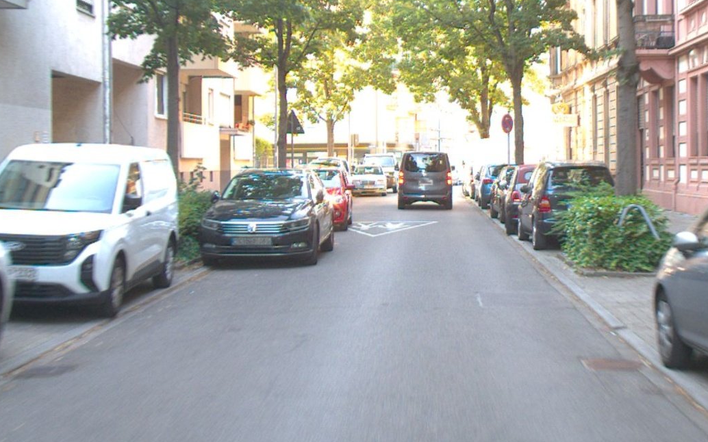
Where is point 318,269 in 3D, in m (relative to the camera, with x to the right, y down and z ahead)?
(-0.54, 0.72, 17.34)

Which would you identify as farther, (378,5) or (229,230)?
(378,5)

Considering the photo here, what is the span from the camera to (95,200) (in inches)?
545

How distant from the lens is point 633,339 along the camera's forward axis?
33.3 ft

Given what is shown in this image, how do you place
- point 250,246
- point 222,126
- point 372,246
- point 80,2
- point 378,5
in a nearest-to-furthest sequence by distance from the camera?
point 250,246 → point 372,246 → point 80,2 → point 222,126 → point 378,5

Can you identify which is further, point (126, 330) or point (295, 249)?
point (295, 249)

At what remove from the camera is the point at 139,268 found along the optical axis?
42.7 feet

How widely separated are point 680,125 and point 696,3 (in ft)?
12.1

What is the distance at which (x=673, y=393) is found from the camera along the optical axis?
786 cm

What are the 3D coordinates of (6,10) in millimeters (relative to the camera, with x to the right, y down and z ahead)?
(-6454, -3753, 21115)

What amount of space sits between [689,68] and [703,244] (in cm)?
2048

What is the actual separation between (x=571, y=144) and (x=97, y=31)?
28.8 meters

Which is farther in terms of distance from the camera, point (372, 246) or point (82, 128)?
point (82, 128)

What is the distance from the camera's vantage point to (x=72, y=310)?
1287 centimetres

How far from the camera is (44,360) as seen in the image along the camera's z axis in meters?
10.0

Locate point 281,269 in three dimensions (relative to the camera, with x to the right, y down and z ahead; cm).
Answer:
(-112, 72, 1756)

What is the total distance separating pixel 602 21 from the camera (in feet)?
134

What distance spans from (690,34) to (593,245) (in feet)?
43.4

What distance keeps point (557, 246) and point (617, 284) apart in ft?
22.3

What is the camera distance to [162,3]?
1958 centimetres

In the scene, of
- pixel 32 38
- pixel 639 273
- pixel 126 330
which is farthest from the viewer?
pixel 32 38

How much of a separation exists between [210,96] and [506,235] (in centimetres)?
2070

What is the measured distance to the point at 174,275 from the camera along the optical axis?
49.5 ft
